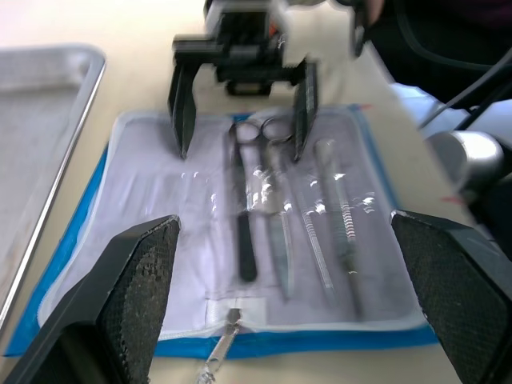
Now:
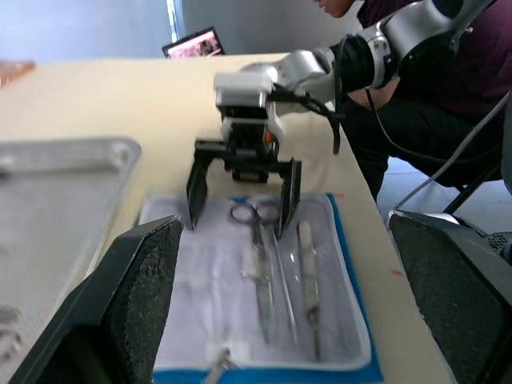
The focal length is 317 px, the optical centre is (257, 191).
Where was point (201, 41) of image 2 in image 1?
out of view
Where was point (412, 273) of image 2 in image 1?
on the gripper
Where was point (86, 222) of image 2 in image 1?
[41, 154]
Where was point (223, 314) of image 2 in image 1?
[228, 263]
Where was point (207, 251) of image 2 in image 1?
[200, 182]
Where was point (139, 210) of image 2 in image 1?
[108, 134]
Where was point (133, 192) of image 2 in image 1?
[99, 113]
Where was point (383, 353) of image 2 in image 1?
hidden
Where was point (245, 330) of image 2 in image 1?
[258, 282]
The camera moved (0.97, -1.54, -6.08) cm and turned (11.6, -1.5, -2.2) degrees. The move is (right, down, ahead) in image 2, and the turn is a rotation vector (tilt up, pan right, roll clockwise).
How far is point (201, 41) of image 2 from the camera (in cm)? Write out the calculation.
Same point in image 1: out of view, so can't triangulate
Depth by eye ≈ 91.3 cm
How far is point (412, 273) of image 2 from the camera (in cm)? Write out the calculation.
Same point in image 1: it moves with the camera, so can't triangulate
Depth by eye ≈ 8.8 cm
